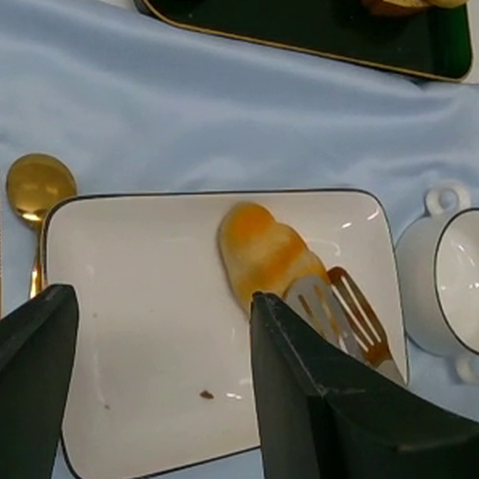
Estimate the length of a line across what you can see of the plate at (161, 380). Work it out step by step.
Real span ≈ 16.2 cm
Edges: (211, 193), (240, 450)
Span in the image = sqrt((240 - 211)^2 + (450 - 193)^2) = 259 px
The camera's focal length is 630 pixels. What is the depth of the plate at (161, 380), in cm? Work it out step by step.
Distance from the camera = focal length * real span / span in the image = 630 * 16.2 / 259 = 39.4 cm
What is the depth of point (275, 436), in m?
0.107
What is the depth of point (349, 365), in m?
0.096
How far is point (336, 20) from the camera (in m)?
0.488
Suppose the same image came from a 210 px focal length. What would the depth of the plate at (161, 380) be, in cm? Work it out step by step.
Distance from the camera = focal length * real span / span in the image = 210 * 16.2 / 259 = 13.1 cm
